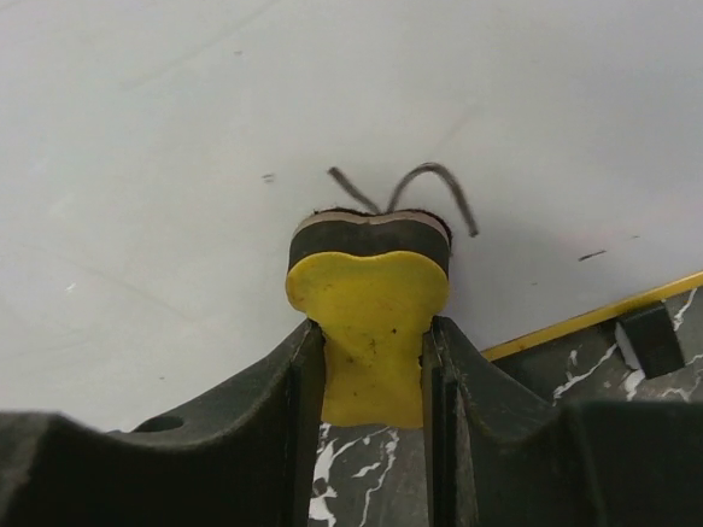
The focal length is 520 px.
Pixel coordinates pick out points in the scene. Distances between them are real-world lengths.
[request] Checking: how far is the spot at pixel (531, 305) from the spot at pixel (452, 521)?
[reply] 3.7 in
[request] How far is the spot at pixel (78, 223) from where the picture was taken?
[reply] 5.1 in
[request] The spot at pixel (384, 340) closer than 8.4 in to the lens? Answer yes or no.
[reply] Yes
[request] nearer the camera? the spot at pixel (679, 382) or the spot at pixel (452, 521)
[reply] The spot at pixel (452, 521)
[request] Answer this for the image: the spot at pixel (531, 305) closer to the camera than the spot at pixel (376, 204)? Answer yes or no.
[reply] No
